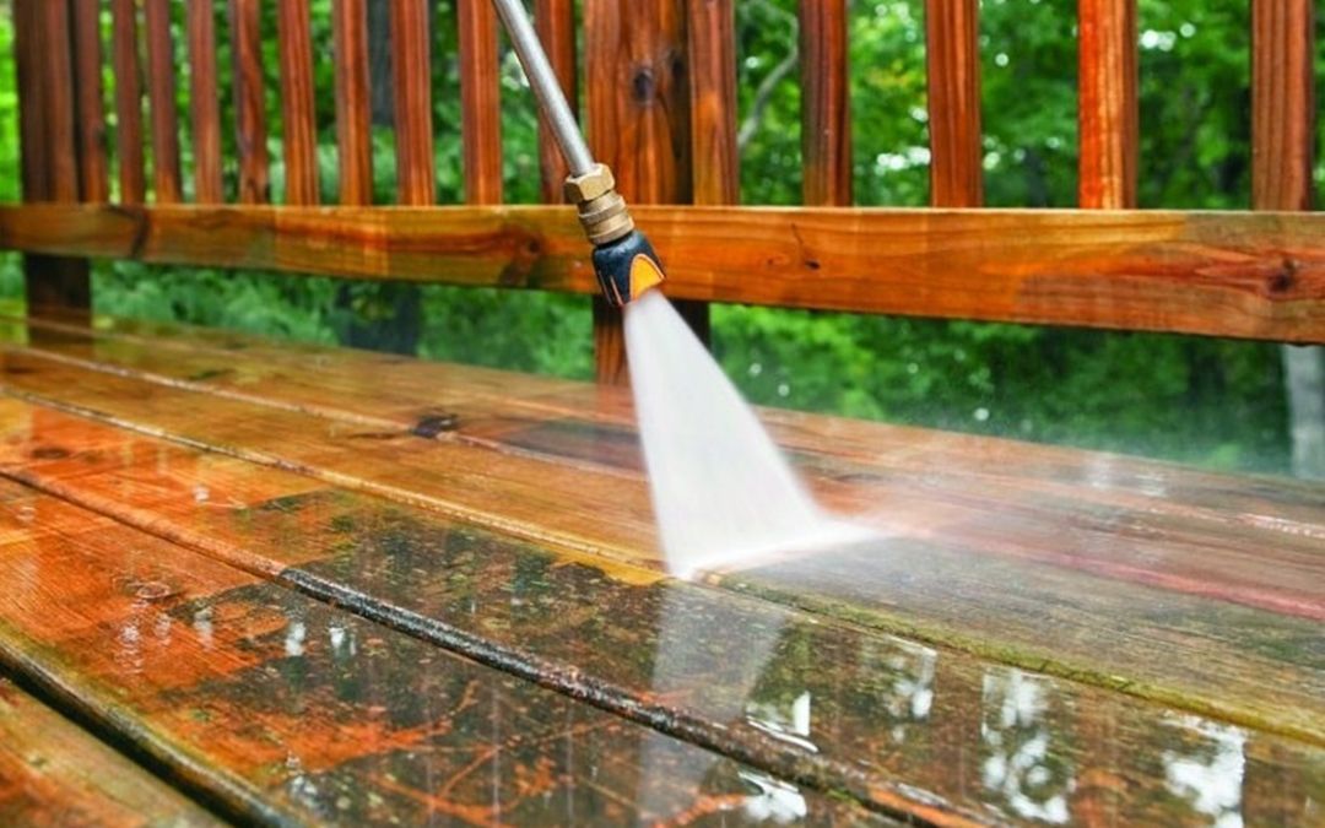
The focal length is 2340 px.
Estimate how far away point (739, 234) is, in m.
1.693
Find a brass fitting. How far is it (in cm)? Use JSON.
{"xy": [599, 205], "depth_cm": 121.6}
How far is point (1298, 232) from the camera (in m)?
1.349
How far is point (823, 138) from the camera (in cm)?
164.6
